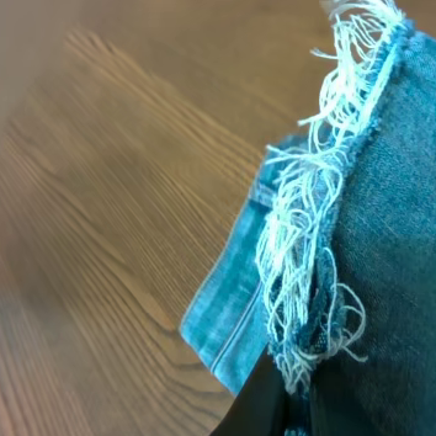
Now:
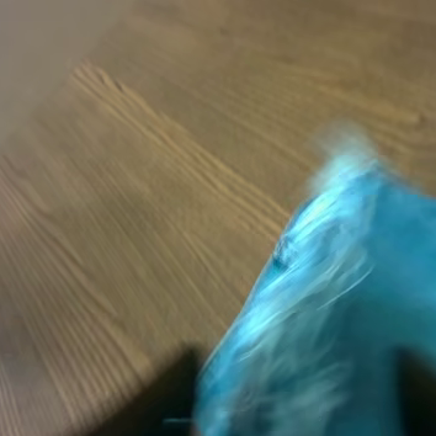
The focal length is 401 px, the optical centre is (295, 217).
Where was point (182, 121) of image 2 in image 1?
[170, 79]
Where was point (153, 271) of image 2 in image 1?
[152, 221]
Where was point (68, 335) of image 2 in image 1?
[83, 282]
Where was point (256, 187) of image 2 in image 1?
[240, 137]
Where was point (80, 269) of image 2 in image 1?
[89, 223]
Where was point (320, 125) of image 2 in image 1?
[297, 73]
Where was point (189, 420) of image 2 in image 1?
on the gripper
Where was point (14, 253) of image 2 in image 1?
[30, 213]
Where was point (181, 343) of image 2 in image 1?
[180, 281]
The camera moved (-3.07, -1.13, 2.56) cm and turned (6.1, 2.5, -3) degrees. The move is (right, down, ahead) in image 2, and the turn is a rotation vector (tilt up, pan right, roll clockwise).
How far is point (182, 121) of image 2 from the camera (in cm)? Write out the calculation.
Same point in image 1: (170, 79)
Lens distortion: small
Without the rotation = (170, 79) rotated by (-6.1, -2.5, 3) degrees = (161, 117)
Disparity in x = 161 - 182 = -21 px
Pixels from centre = 161 - 295 = -134 px
Depth = (focal length × move right - pixels from centre × move ahead) / disparity = (401 × (-3.07) - (-134) × 2.56) / (-21) = (-1231.07 - (-343.04)) / (-21) = -888.03 / (-21) = 42.3 cm
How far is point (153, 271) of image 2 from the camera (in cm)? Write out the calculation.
Same point in image 1: (152, 221)
Lens distortion: small
Without the rotation = (152, 221) rotated by (-6.1, -2.5, 3) degrees = (130, 256)
Disparity in x = 130 - 153 = -23 px
Pixels from centre = 130 - 295 = -165 px
Depth = (focal length × move right - pixels from centre × move ahead) / disparity = (401 × (-3.07) - (-165) × 2.56) / (-23) = (-1231.07 - (-422.4)) / (-23) = -808.67 / (-23) = 35.2 cm
